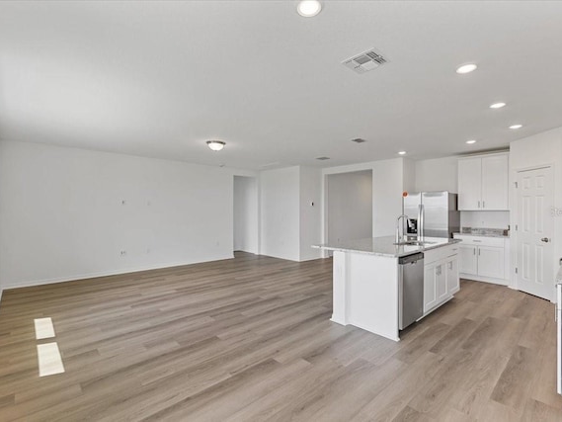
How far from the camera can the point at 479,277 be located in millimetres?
5586

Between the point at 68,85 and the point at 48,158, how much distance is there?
11.8ft

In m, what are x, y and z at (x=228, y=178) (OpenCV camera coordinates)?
(-1.54, -0.95, 8.25)

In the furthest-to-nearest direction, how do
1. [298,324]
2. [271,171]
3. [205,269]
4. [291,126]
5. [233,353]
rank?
[271,171], [205,269], [291,126], [298,324], [233,353]

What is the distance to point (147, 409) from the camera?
2007mm

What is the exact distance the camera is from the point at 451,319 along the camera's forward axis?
360cm

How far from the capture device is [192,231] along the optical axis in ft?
24.7

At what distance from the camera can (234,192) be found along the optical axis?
1001 cm

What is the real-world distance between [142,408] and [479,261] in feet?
19.8

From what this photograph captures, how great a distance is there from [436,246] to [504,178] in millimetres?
2877

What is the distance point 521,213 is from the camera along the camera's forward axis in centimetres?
487

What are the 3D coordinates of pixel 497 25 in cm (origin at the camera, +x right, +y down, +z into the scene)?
(142, -122, 184)

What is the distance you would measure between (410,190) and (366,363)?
525 cm

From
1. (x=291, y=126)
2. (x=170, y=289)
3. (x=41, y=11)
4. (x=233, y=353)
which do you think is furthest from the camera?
(x=170, y=289)

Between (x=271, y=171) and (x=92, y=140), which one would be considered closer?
(x=92, y=140)

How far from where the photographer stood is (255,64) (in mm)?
2374

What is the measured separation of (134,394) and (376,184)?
6525 millimetres

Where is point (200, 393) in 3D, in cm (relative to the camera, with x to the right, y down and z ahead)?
(-62, 141, 218)

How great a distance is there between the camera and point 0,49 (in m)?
2.18

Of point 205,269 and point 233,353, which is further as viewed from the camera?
point 205,269

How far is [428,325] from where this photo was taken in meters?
3.43

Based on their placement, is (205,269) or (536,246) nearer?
(536,246)

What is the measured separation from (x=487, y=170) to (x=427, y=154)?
1.17 m
